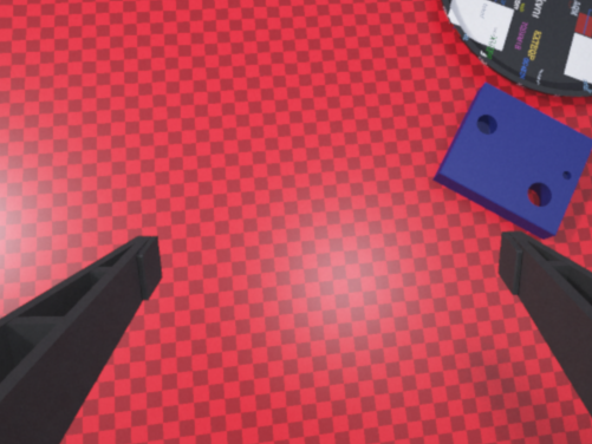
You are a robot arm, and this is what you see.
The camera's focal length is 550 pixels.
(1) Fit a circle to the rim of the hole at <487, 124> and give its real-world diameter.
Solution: 13 mm
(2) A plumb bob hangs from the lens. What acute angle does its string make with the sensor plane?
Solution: 79°
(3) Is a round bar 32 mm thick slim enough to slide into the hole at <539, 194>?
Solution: Nope
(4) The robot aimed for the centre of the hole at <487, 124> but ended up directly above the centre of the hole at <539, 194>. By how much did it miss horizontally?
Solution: 51 mm
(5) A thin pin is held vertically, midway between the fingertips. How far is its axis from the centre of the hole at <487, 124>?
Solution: 143 mm
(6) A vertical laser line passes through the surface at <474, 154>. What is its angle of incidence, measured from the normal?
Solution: 0°
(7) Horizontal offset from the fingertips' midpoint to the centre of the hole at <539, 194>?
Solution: 145 mm
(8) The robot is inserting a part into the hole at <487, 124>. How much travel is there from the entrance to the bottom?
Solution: 11 mm
